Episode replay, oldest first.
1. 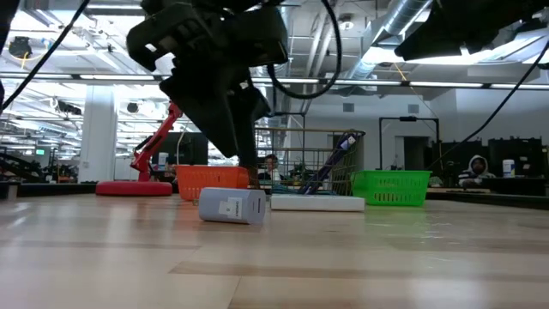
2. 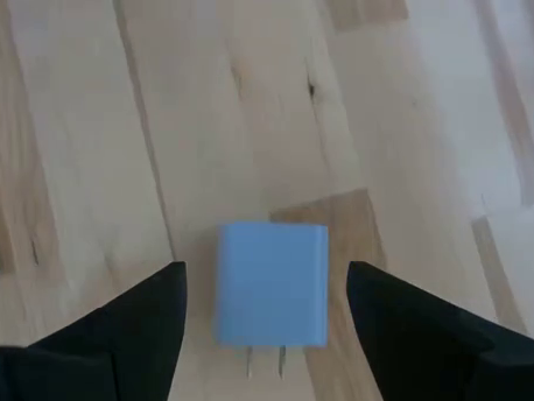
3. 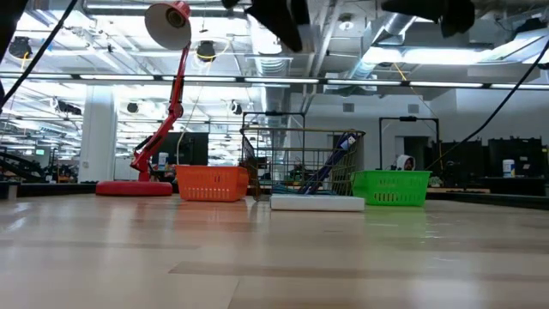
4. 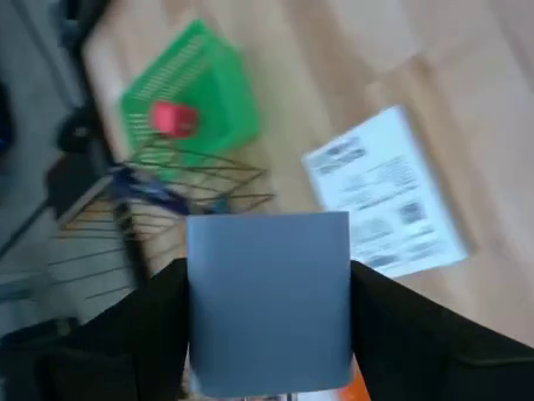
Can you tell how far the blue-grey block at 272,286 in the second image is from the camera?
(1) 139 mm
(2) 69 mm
(1) 139 mm
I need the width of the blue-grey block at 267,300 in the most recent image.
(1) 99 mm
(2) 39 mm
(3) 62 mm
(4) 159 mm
(2) 39 mm
